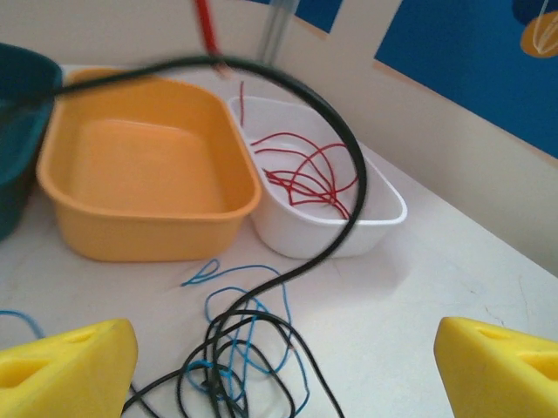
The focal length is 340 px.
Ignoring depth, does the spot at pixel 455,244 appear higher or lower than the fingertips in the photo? higher
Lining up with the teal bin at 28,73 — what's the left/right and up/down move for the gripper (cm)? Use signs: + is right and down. [-26, -5]
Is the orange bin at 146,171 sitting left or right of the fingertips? left
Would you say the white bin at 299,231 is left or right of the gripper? right
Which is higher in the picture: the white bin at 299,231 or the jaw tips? the white bin at 299,231
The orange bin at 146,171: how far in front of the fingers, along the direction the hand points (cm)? 27
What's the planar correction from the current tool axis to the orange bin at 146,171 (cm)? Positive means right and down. [-14, 5]
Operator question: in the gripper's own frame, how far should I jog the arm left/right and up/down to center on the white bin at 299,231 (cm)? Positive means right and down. [1, 8]
